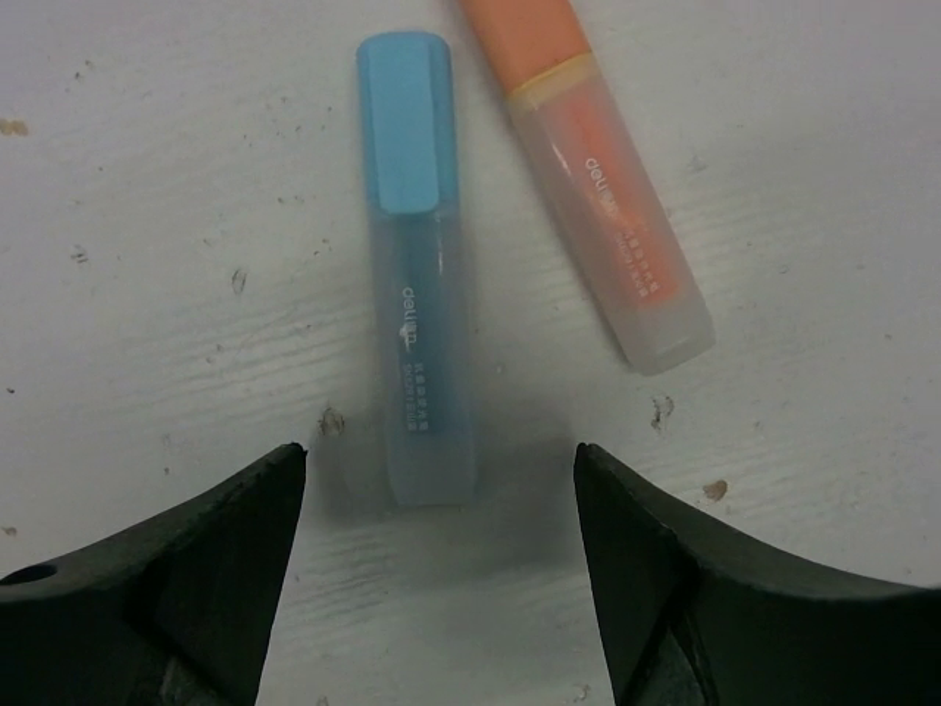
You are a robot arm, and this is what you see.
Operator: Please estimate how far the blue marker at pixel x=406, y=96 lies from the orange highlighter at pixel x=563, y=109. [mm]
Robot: about 37 mm
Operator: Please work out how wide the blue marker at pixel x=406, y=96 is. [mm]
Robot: about 22 mm
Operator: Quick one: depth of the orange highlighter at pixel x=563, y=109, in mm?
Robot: about 134 mm
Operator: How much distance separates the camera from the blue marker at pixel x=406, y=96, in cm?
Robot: about 13.3 cm
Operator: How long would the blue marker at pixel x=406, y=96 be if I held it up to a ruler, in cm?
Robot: about 11.5 cm
